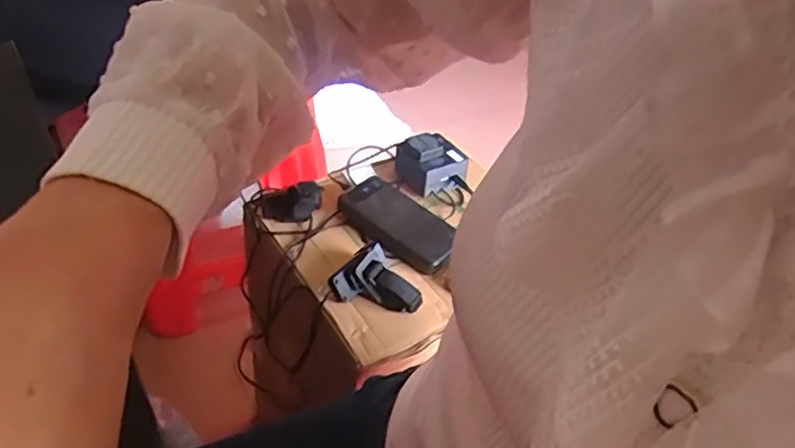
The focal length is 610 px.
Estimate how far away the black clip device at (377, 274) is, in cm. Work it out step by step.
Endpoints: (358, 250), (412, 313)
Real size ~ 9.0 cm
Apparent size = sqrt((412 - 358)**2 + (313 - 250)**2) = 83 px
Distance = focal length * real size / apparent size = 610 * 9.0 / 83 = 66.1 cm
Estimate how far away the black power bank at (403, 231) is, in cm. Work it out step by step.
Endpoints: (347, 191), (447, 260)
Real size ~ 15.2 cm
Apparent size = sqrt((447 - 347)**2 + (260 - 191)**2) = 121 px
Distance = focal length * real size / apparent size = 610 * 15.2 / 121 = 76.6 cm
